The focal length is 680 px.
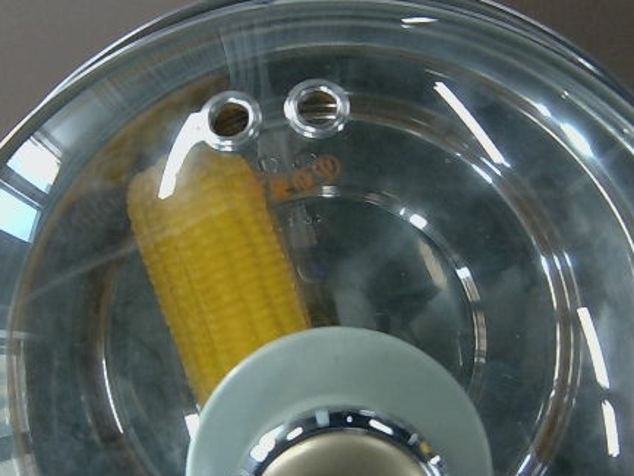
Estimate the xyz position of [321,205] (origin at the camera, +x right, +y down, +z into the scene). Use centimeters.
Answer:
(0.1, -1.1, 23.7)

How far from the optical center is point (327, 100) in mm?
207

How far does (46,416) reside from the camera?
0.208m

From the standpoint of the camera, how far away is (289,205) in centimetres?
23.5

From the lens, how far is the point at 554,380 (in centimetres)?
23.1

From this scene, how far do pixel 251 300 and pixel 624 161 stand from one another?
11.9 cm

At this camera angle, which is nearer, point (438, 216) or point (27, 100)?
point (438, 216)

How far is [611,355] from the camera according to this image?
0.691 feet

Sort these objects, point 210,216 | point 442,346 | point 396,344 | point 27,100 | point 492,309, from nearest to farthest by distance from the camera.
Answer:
1. point 396,344
2. point 210,216
3. point 492,309
4. point 442,346
5. point 27,100

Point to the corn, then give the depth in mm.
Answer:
[215, 271], 222 mm

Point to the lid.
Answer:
(516,286)

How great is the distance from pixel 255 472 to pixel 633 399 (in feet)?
0.429

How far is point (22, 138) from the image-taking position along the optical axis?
180mm

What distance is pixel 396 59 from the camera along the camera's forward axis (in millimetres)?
193

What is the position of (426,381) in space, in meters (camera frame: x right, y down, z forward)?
(0.025, 0.032, 0.152)

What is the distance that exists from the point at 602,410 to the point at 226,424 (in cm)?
12.9

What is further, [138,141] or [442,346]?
[442,346]

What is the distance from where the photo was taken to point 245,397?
0.491 ft
